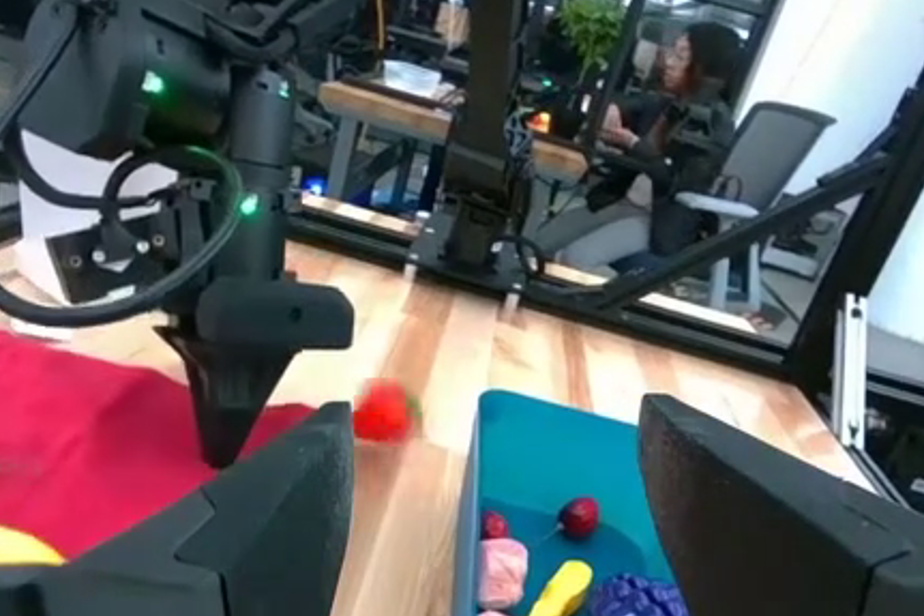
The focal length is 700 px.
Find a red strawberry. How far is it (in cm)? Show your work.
Pixel: (386, 408)
Edges: (386, 380), (386, 441)
Apparent span = 441 - 380 = 61 px
True span ≈ 4.1 cm
Distance = focal length * true span / apparent span = 700 * 4.1 / 61 = 47.0 cm
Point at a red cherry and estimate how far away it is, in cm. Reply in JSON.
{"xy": [577, 516], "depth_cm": 39.5}
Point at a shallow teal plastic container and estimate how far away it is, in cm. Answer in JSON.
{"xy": [554, 453], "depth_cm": 40.7}
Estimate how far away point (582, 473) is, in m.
0.409
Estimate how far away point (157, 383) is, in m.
0.427
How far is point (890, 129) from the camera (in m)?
0.639
